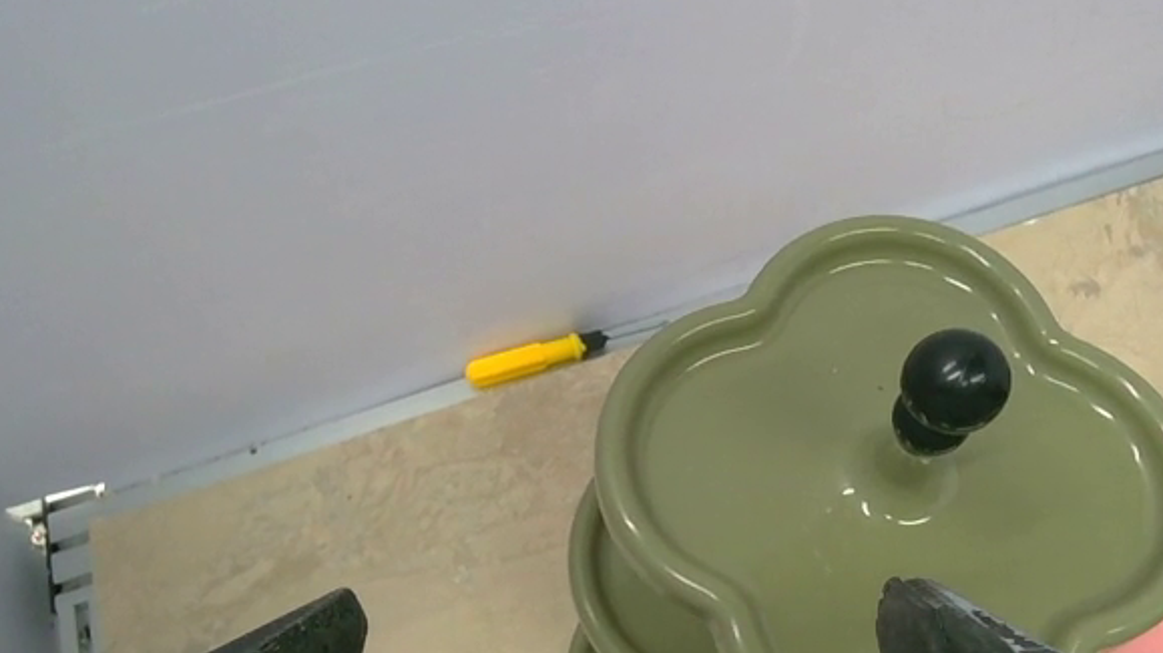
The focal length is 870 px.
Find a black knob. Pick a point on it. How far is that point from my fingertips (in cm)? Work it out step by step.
Where the fingertips would meet: at (634, 598), depth ≈ 14.8 cm
Black knob: at (953, 384), depth ≈ 23.2 cm
Forward = object depth - fingertip depth = 23.2 - 14.8 = 8.4 cm
Right of the fingertips ≈ 8.1 cm
Down from the fingertips ≈ -4.3 cm
Straight-line distance = √(forward² + right² + down²) = √(8.4² + 8.1² + (-4.3)²) = 12.4 cm
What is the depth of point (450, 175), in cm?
46.8
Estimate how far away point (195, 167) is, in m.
0.409
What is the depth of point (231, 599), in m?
0.527
